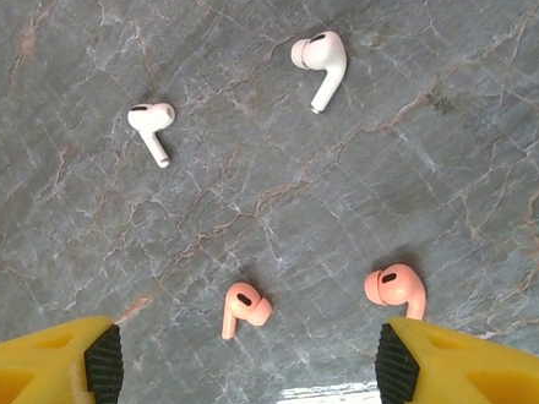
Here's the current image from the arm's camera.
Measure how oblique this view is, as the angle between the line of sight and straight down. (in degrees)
26
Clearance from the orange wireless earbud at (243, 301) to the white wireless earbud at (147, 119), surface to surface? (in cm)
6.6
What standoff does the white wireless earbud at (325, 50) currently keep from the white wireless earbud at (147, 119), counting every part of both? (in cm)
6.7
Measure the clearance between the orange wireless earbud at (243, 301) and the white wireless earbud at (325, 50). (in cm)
8.4
